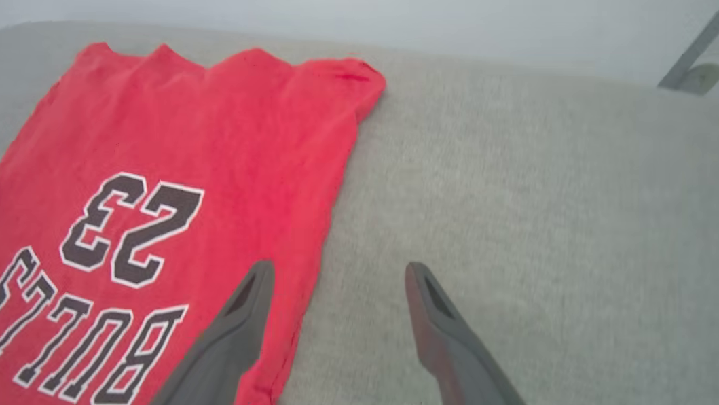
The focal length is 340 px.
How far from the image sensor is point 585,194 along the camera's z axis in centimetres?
24.4

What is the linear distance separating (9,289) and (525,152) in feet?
1.296

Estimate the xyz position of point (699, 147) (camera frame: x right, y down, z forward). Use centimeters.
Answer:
(25.8, -4.2, 26.6)

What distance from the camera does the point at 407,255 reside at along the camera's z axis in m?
0.224

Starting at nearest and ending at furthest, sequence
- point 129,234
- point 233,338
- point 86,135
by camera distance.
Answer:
point 233,338 < point 129,234 < point 86,135

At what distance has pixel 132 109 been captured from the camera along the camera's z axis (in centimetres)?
29.3

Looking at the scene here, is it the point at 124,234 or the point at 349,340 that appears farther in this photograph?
the point at 124,234

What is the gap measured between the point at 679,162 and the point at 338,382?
0.289 m

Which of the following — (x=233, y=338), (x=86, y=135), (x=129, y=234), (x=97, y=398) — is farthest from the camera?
(x=86, y=135)

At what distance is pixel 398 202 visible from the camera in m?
0.243

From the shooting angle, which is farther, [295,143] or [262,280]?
[295,143]

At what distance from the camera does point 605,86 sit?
1.001 ft

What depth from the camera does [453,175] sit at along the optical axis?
0.253 meters

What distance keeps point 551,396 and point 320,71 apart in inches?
11.23

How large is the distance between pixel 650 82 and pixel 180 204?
0.557m

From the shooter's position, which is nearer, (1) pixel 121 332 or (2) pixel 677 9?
(1) pixel 121 332

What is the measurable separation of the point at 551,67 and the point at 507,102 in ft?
0.735

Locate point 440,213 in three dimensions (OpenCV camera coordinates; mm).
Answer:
(55, 8, 237)

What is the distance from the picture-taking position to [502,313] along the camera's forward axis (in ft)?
0.676

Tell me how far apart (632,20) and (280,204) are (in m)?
0.438

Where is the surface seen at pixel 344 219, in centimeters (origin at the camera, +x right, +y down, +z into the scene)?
(-1.1, 1.2, 23.8)

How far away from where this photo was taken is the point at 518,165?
256 millimetres

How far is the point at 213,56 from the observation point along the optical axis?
351 millimetres
